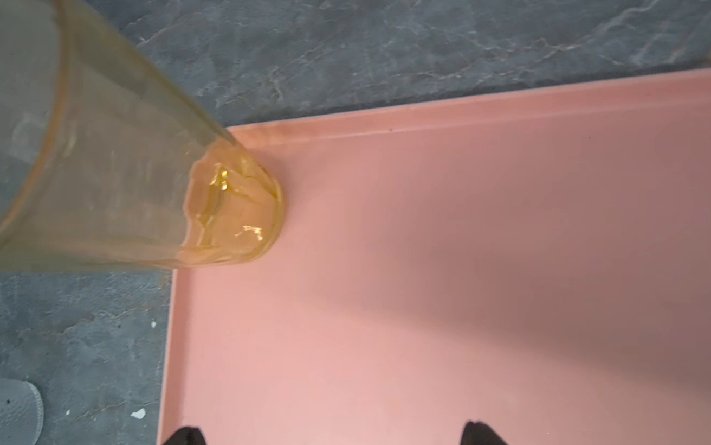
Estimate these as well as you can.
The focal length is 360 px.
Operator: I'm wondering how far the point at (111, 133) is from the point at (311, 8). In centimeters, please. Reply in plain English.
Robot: Measured point to point, the point at (311, 8) and the point at (111, 133) are 18.3 centimeters apart.
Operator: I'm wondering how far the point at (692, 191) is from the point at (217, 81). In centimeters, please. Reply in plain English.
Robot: Measured point to point, the point at (217, 81) and the point at (692, 191) are 26.7 centimeters apart.
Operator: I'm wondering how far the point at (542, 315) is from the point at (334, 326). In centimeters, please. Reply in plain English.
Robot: Measured point to point, the point at (334, 326) and the point at (542, 315) are 10.2 centimeters apart.
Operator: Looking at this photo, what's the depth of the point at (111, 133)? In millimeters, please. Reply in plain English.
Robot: The point at (111, 133) is at a depth of 96 millimeters.
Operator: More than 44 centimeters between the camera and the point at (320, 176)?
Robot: no
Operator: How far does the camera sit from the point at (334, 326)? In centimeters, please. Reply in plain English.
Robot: The camera is separated from the point at (334, 326) by 19.8 centimeters.
